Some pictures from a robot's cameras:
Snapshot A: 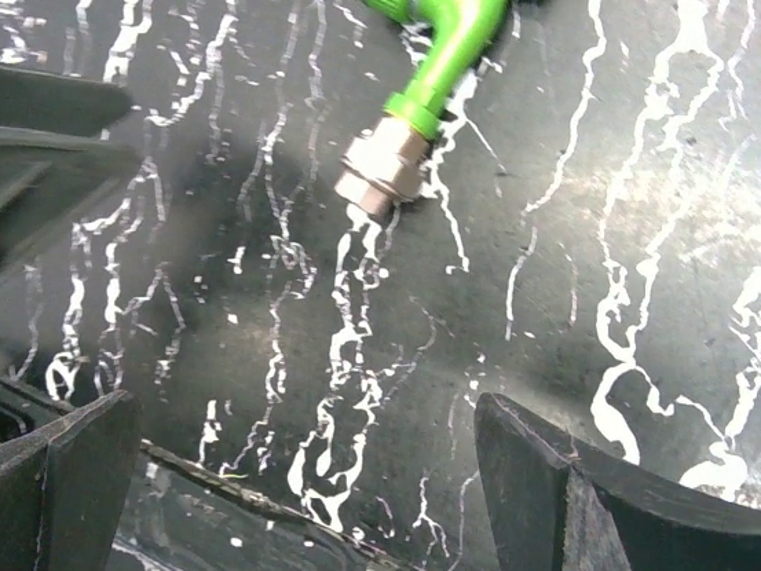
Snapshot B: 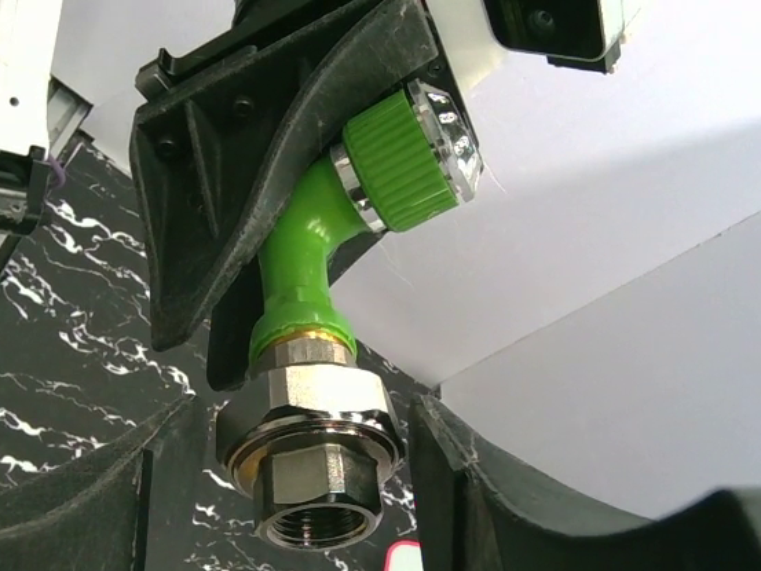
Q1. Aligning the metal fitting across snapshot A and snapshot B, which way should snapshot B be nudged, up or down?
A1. up

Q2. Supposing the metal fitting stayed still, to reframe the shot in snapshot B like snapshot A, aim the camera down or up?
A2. down

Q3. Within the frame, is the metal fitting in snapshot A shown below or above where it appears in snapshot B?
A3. above

